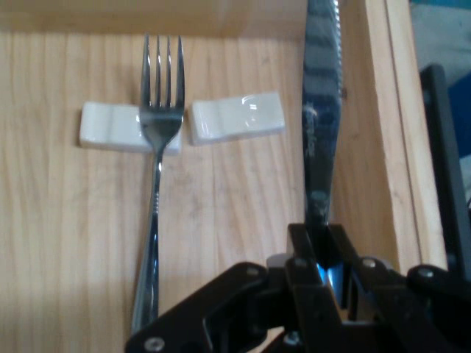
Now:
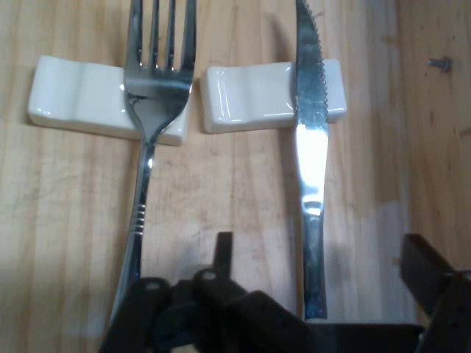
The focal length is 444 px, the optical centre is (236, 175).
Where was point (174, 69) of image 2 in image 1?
[171, 105]
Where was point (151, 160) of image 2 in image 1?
[160, 166]
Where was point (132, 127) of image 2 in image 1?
[146, 145]
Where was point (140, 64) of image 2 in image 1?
[149, 103]
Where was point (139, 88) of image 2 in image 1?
[150, 119]
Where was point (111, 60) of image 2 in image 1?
[128, 101]
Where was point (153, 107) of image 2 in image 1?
[159, 130]
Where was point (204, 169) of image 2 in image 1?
[194, 169]
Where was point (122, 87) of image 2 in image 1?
[138, 119]
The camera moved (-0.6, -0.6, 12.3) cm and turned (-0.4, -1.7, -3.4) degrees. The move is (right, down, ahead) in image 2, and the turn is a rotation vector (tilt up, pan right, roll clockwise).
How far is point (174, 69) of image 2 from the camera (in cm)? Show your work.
Match in image 1: (171, 105)
Lens distortion: small
Without the rotation = (171, 105) rotated by (0.4, 1.7, 3.4) degrees = (189, 99)
Parallax in y = 99 - 69 = 30 px
Pixels from centre = 99 - 175 = -76 px
Depth = (focal length · move down - pixels from centre · move ahead) / parallax = (444 · (-0.6) - (-76) · 12.3) / 30 = (-266.4 - (-934.8)) / 30 = 668.4 / 30 = 22.3 cm
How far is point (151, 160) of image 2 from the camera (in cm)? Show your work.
Match in image 1: (160, 166)
Lens distortion: small
Without the rotation = (160, 166) rotated by (0.4, 1.7, 3.4) degrees = (174, 159)
Parallax in x = 174 - 151 = 23 px
Pixels from centre = 174 - 236 = -62 px
Depth = (focal length · move right - pixels from centre · move ahead) / parallax = (444 · (-0.6) - (-62) · 12.3) / 23 = (-266.4 - (-762.6)) / 23 = 496.2 / 23 = 21.6 cm
